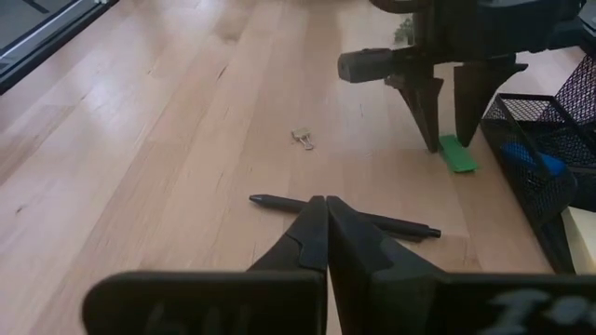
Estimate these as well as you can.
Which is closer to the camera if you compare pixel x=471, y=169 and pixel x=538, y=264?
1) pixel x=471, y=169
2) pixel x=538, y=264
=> 2)
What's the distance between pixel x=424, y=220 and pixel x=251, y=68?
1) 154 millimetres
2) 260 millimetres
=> 2)
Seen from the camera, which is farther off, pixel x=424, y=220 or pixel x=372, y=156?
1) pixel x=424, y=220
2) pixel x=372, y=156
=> 2)
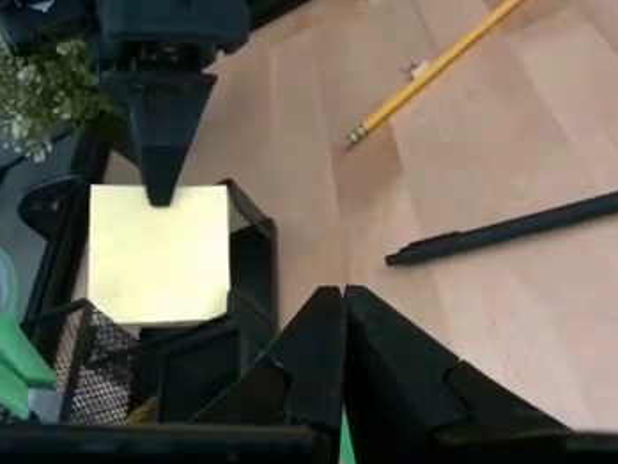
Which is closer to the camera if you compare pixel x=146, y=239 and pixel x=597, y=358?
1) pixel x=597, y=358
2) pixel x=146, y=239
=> 1)
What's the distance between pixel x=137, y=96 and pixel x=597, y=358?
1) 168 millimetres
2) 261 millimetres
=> 2)
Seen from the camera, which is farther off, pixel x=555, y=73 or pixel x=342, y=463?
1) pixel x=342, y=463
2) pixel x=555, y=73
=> 2)
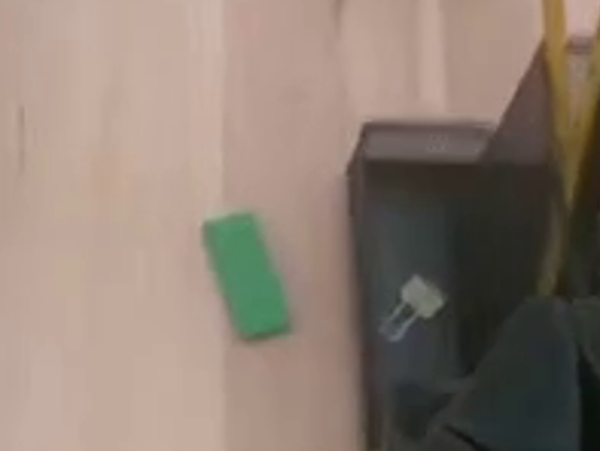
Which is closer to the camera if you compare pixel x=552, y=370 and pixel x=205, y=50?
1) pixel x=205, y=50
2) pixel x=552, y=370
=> 2)
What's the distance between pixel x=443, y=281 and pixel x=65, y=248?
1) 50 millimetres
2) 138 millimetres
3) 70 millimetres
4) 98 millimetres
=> 2)
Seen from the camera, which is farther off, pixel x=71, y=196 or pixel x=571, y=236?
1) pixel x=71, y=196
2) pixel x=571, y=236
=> 1)
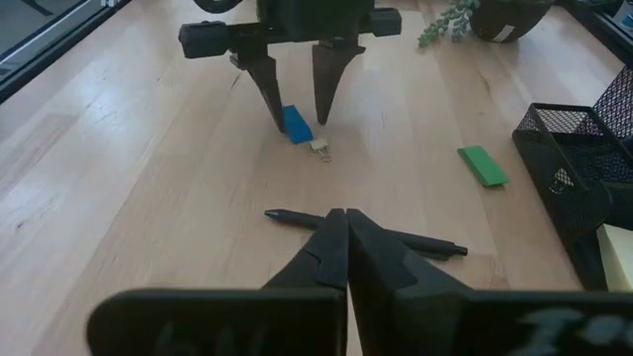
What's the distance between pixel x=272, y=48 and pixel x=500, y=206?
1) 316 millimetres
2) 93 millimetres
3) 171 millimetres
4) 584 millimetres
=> 1)
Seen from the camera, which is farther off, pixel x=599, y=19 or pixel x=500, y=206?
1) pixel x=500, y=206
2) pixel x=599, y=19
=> 2)
